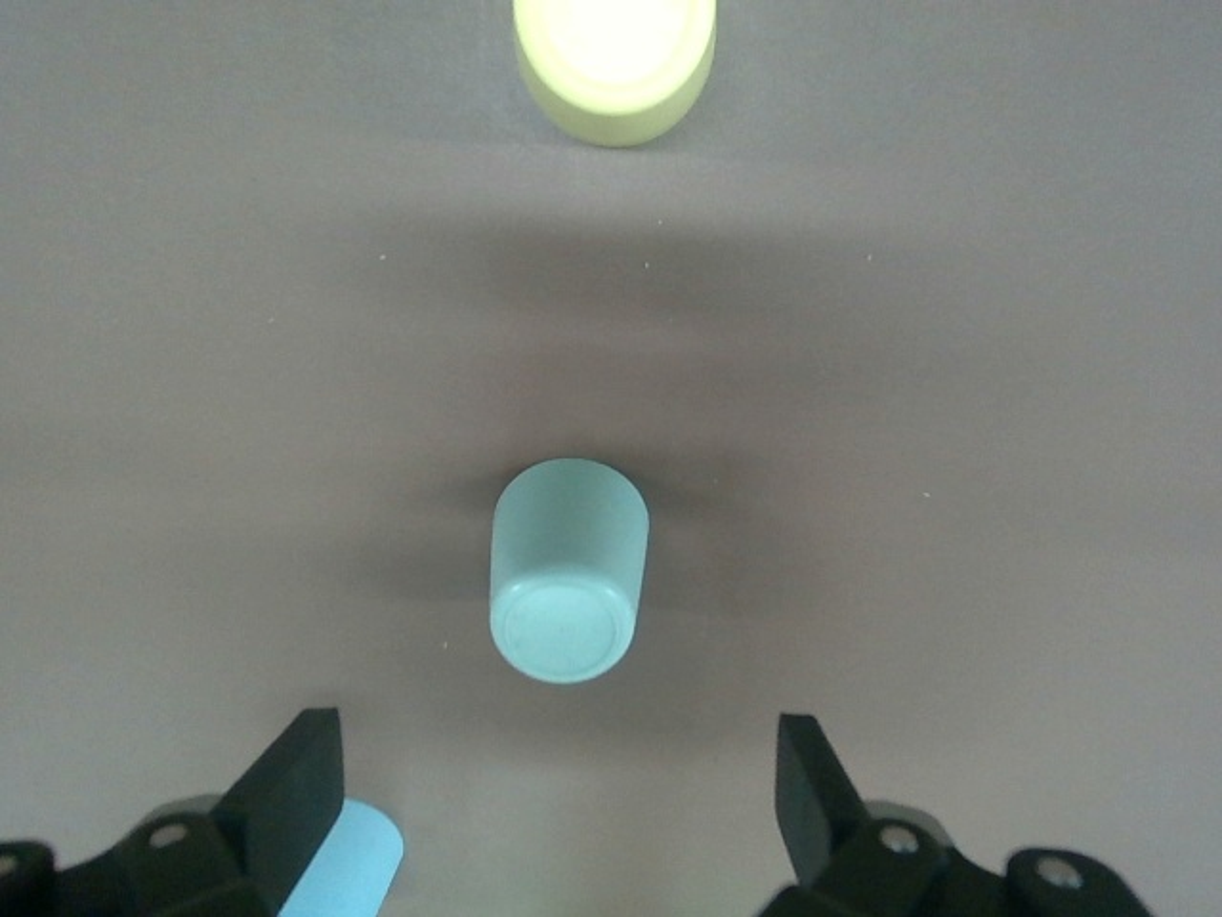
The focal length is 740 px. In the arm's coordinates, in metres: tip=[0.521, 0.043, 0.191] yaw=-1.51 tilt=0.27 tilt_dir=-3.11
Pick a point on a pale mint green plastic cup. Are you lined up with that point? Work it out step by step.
Pale mint green plastic cup: pixel (569, 524)
Spot straight below the gripper: (590, 434)
Gap right in the picture ≈ -0.007 m
Gap up in the picture ≈ -0.021 m
Picture right, in the arm's axes = (cos(yaw), sin(yaw)) = (cos(-1.51), sin(-1.51)) = (0.061, -0.998)
Picture up, in the arm's axes = (-sin(yaw), cos(yaw)) = (0.998, 0.061)
Move = gap right × picture right + gap up × picture up = -0.007 × (0.061, -0.998) + (-0.021) × (0.998, 0.061) = (-0.021, 0.006) m
New position = tip + move = (0.521, 0.043) + (-0.021, 0.006) = (0.500, 0.049) m
Length of the move = √((-0.021)² + 0.006²) = 0.022 m
Lined up (within 0.02 m)? 0.022 ≥ 0.02, so no
